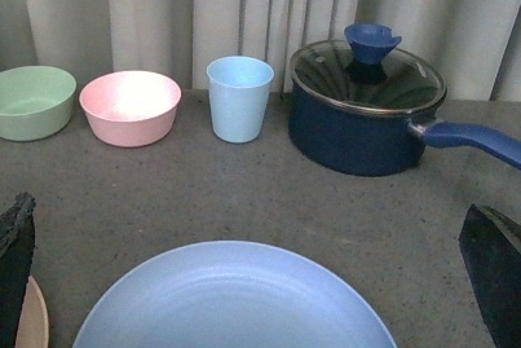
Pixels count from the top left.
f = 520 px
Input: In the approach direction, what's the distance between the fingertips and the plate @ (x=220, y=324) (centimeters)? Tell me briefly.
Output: 17.6 centimetres in the pointing direction.
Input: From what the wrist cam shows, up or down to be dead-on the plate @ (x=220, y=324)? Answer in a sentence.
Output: It's down.
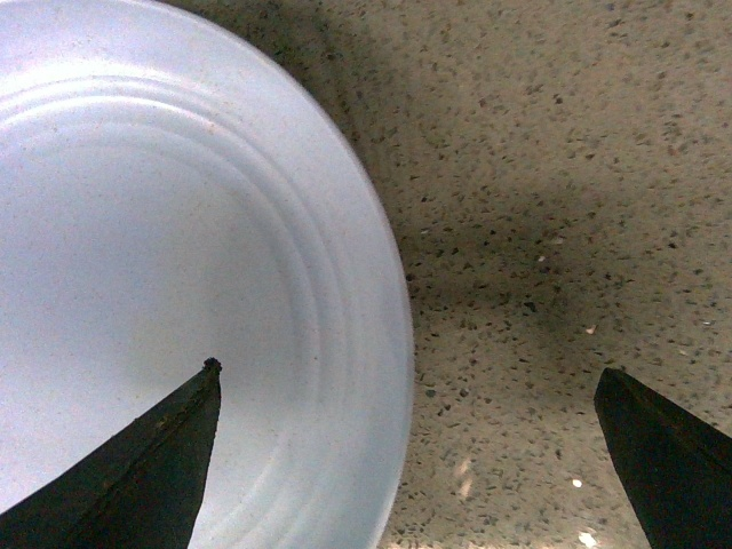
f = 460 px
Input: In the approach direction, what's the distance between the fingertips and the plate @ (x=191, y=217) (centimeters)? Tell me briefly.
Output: 5.8 centimetres in the pointing direction.
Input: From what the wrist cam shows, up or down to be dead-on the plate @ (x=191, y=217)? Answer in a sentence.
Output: It's up.
